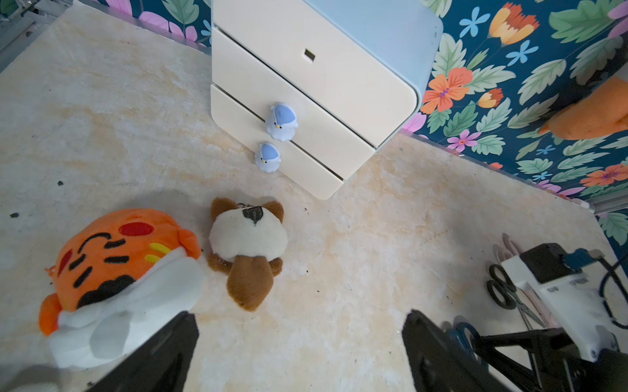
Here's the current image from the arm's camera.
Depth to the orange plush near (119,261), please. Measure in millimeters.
144 mm.
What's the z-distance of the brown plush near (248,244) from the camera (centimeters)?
It's roughly 19.9 cm from the lens.
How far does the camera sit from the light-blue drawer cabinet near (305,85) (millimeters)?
184 mm.
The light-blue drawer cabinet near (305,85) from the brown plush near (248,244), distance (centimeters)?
Straight line: 13.9 cm.
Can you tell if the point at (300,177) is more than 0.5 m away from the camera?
no
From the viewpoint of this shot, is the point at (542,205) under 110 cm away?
yes
